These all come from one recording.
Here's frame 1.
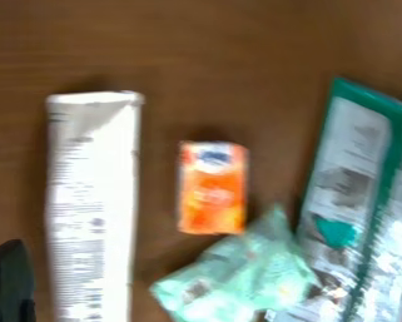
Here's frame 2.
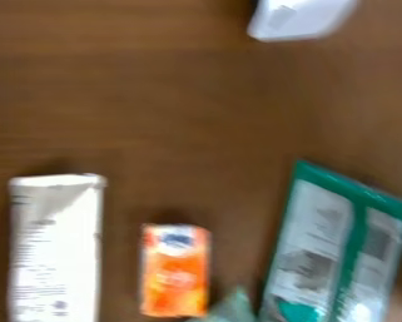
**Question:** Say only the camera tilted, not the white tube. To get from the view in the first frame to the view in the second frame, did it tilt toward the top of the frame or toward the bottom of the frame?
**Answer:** toward the top of the frame

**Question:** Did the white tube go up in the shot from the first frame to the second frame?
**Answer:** no

